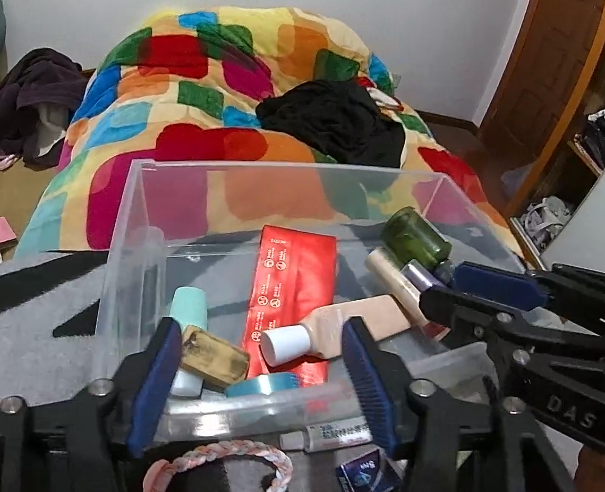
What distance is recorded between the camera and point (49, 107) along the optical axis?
56.3 centimetres

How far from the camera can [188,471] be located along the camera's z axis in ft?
0.43

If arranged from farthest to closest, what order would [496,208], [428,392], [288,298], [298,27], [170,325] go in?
[496,208] → [298,27] → [288,298] → [170,325] → [428,392]

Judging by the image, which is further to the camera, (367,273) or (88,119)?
(88,119)

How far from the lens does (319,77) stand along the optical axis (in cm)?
76.5

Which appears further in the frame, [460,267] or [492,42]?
[492,42]

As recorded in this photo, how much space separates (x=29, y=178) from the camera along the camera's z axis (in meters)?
0.56

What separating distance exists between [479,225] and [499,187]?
187.9cm

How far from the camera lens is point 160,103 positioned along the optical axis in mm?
514

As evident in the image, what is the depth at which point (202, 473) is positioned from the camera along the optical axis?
0.13m

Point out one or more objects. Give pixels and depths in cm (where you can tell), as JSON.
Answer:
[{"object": "mint-capped bottle", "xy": [189, 307], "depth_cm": 18.8}, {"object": "tape roll", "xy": [263, 384]}, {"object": "white cap", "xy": [285, 345], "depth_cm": 17.3}, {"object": "small blue box", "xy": [369, 477], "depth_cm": 14.2}, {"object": "braided bracelet", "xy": [221, 477]}, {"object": "red pouch", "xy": [295, 281], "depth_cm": 21.4}]

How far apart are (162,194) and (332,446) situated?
192 millimetres

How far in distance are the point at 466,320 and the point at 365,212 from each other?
0.497 feet

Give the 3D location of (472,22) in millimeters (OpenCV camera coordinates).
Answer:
(1152, -1411, 1524)

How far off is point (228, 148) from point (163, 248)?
24.0cm

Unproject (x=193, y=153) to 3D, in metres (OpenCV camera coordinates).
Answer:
(-0.145, -0.124, 0.409)

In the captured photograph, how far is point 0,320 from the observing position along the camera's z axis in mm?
150

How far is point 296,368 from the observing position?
18.3cm
